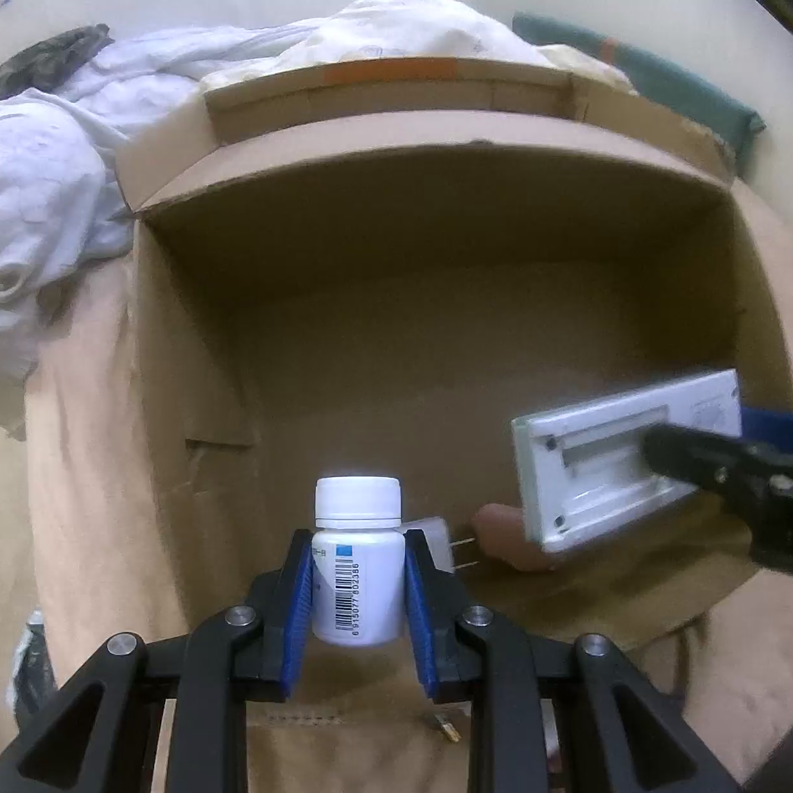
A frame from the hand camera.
In camera coordinates, the cardboard box at (370, 277) has a depth of 8.0 inches.
The small white pill bottle is roughly 1.0 inches across.
A string stretched from the small white pill bottle at (356, 543) to the cardboard box at (370, 277) would measure 6.1 inches.
